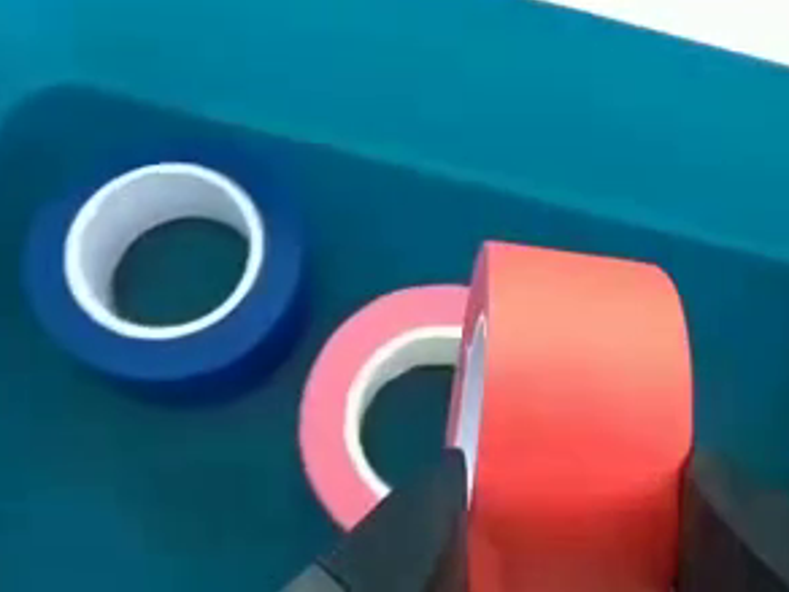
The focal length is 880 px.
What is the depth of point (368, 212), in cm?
22.7
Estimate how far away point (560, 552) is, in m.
0.097
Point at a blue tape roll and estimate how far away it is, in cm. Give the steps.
Pixel: (209, 358)
Edge pixels: (25, 273), (303, 273)
Size in pixels = 303 - 25 = 278 px
True size ~ 6.0 cm
Distance = focal length * true size / size in pixels = 880 * 6.0 / 278 = 19.0 cm
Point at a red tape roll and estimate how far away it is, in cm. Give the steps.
Pixel: (568, 431)
Edge pixels: (468, 459), (680, 487)
Size in pixels = sqrt((680 - 468)**2 + (487 - 459)**2) = 214 px
True size ~ 2.3 cm
Distance = focal length * true size / size in pixels = 880 * 2.3 / 214 = 9.5 cm
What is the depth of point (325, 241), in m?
0.224
